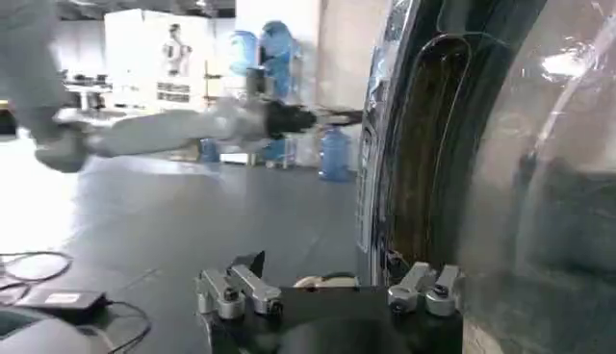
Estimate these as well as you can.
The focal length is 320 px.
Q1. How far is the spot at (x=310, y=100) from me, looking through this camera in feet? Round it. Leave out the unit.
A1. 10

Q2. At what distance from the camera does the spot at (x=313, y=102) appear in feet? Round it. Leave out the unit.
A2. 10

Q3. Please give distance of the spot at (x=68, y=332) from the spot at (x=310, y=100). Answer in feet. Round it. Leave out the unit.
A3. 9

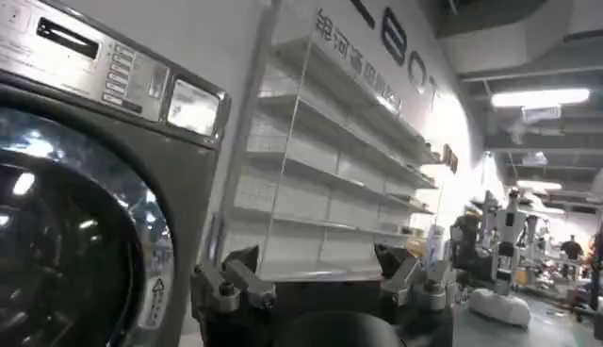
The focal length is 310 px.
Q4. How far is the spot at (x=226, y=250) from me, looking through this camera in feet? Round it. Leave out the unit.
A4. 4

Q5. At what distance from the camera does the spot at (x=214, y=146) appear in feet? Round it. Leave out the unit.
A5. 2

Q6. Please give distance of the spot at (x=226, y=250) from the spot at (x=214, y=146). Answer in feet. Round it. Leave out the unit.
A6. 3

